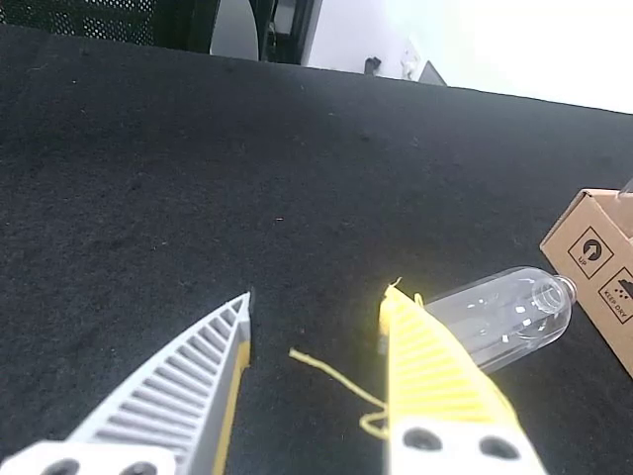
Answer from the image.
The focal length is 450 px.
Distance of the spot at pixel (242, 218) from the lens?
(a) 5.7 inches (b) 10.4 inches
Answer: b
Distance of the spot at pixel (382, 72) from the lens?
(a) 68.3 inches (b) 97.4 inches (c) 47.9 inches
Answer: a
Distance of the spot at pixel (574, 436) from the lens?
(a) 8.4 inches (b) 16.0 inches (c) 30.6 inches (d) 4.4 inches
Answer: a
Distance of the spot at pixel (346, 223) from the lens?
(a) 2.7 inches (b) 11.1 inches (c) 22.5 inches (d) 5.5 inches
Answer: b
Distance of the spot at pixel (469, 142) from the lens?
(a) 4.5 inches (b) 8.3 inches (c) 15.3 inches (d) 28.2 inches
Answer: c
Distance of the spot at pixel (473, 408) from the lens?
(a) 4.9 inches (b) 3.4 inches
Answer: b
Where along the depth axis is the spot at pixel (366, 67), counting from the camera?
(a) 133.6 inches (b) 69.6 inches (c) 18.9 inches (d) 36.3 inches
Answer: b
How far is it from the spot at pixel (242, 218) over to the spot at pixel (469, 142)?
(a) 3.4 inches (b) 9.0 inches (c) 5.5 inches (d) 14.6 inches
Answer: b
